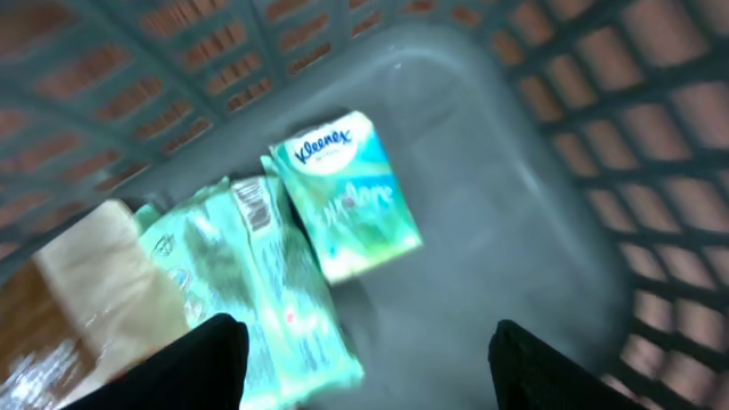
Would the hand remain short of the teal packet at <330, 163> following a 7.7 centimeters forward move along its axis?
Yes.
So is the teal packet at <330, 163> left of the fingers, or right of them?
Left.
